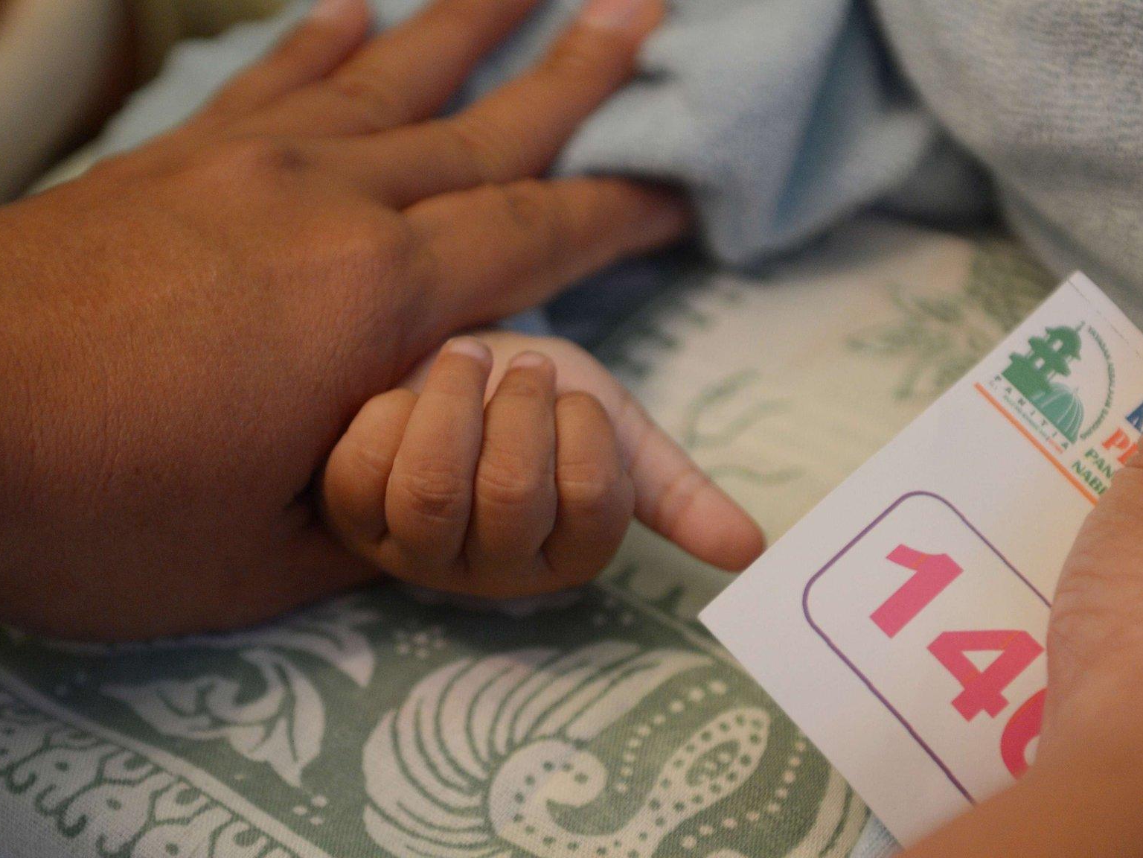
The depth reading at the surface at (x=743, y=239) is 28.2 cm.
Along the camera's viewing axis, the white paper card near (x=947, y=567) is 19.5 cm out.
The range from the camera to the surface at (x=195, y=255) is 21.6 cm.
